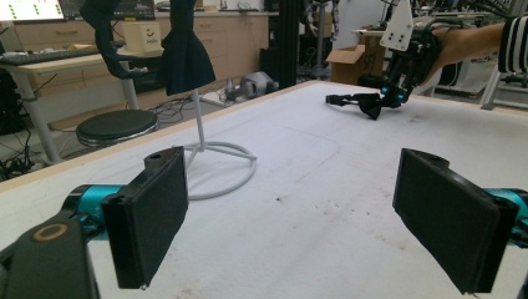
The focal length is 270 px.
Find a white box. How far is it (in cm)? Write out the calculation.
Location: (142, 34)
Opposite edges: (141, 21), (141, 51)
Size in pixels = 51 - 21 = 30 px
Physical size ~ 14.9 cm
Distance = focal length * physical size / size in pixels = 270 * 14.9 / 30 = 134.1 cm
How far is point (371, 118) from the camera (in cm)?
49.1
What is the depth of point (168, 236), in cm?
8.2
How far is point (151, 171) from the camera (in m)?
0.079
